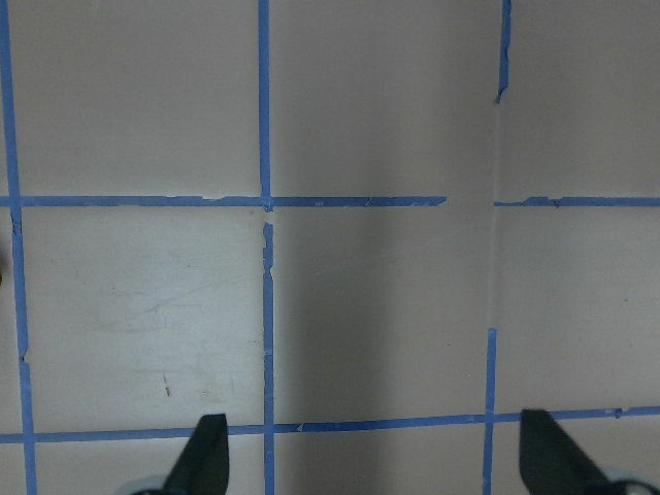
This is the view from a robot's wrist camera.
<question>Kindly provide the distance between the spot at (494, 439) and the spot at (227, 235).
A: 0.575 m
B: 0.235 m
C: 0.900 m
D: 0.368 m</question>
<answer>D</answer>
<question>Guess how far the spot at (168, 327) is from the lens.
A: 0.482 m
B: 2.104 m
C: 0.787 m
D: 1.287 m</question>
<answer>A</answer>
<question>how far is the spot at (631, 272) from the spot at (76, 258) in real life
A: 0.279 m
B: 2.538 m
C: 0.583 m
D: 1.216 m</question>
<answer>C</answer>
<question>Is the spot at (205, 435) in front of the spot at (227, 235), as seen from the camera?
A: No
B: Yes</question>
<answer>B</answer>
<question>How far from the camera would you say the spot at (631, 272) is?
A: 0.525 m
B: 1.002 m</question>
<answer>A</answer>
